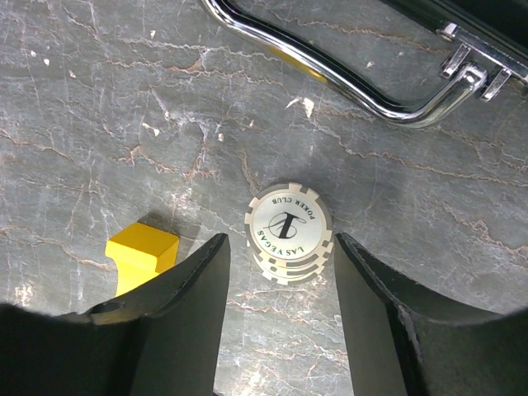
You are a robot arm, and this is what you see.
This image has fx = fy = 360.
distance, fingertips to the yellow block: 2.6 inches.
